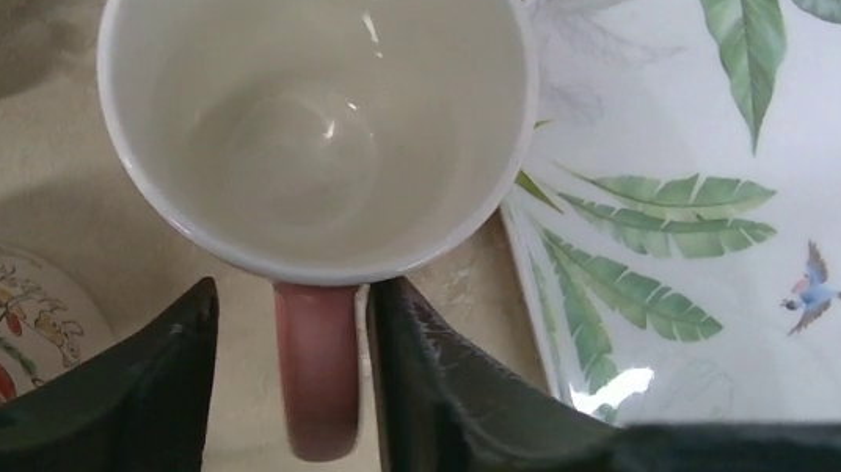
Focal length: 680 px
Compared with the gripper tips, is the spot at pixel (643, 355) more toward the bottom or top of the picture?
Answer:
Bottom.
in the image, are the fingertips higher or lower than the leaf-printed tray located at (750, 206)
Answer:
Lower.
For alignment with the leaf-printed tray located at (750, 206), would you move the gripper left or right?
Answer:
Right.
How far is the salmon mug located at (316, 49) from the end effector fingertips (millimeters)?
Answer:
Roughly 56 millimeters.
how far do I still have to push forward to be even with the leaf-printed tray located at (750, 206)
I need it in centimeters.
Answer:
Roughly 7.2 centimeters.
